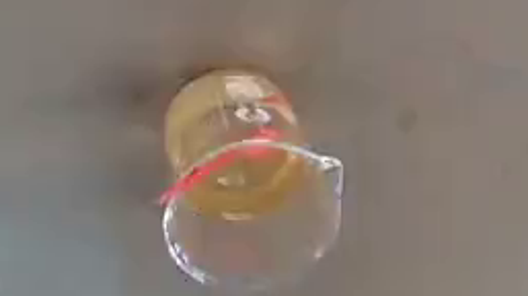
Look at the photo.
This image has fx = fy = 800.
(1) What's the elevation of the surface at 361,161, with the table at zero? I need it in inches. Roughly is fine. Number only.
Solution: 0
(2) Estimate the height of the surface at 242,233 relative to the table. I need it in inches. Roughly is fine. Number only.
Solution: 2
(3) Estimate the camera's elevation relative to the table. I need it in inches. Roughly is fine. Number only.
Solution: 15
